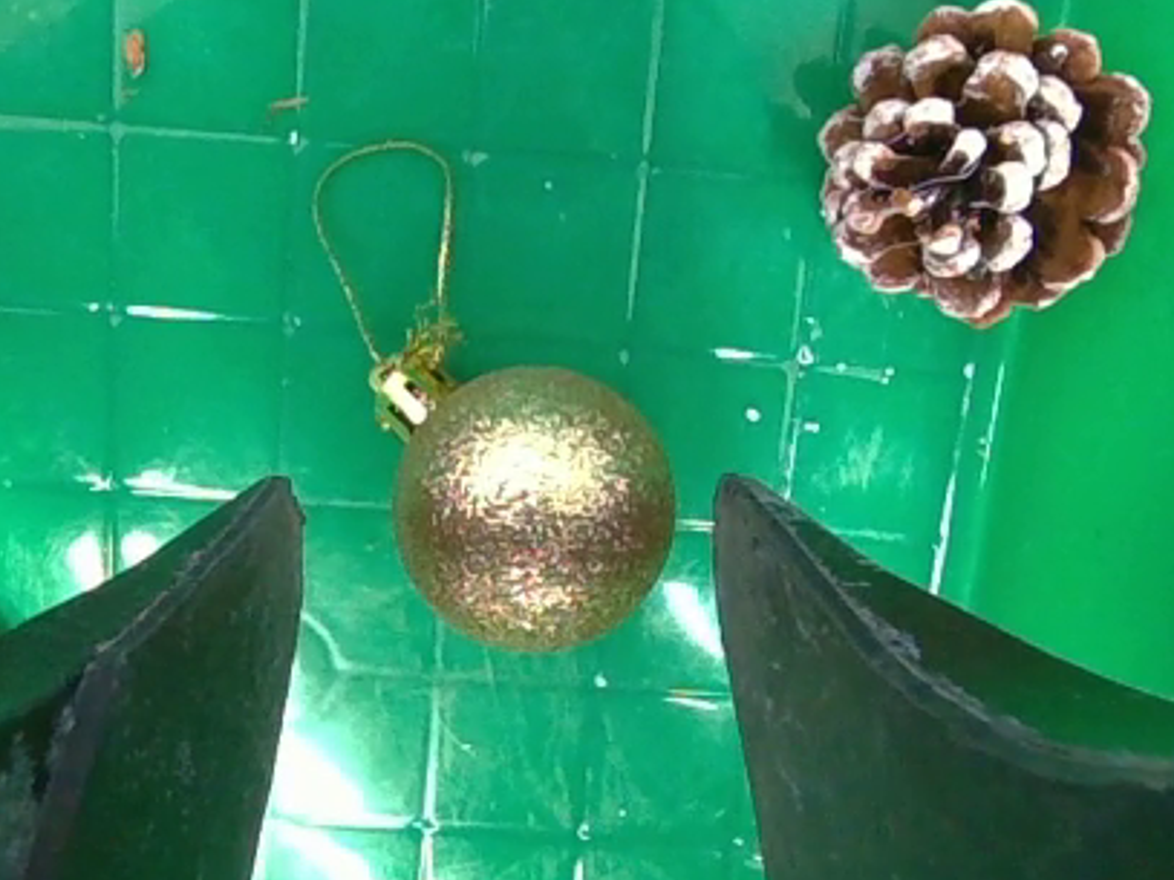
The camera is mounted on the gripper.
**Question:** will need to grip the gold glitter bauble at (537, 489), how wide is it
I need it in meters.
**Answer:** 0.036 m.

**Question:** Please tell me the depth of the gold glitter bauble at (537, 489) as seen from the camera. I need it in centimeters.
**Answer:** 14.1 cm.

